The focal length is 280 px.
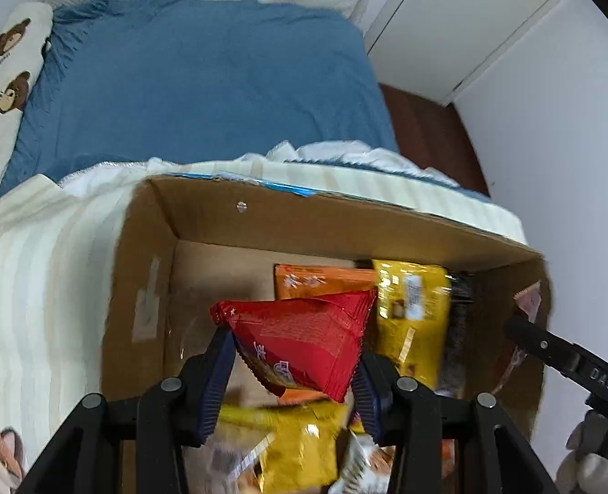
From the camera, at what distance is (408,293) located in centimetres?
23.1

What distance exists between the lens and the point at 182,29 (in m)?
0.687

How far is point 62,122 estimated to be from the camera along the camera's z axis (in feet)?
1.682

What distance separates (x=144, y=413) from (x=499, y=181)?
6.329 ft

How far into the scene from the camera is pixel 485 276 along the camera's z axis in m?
0.267

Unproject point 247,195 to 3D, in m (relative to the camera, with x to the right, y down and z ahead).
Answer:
(-0.031, -0.028, 0.153)

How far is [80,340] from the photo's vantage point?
0.585ft

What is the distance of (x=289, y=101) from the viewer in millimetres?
738

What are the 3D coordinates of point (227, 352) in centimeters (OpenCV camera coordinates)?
(-2.9, 4.1, 10.2)

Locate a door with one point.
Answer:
(457,8)

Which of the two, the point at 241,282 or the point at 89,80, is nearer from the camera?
the point at 241,282

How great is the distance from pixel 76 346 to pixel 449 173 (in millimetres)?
1807

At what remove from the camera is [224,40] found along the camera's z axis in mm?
730

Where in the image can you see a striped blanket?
(34, 276)

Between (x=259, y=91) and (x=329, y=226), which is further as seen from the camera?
(x=259, y=91)

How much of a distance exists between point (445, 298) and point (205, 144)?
613 mm

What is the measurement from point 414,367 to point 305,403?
9.6 cm

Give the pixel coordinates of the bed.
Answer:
(203,76)

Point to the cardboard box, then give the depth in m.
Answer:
[203,217], 0.180 m

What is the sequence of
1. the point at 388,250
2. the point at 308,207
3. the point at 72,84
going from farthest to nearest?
1. the point at 72,84
2. the point at 388,250
3. the point at 308,207

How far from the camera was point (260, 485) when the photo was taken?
0.153 m
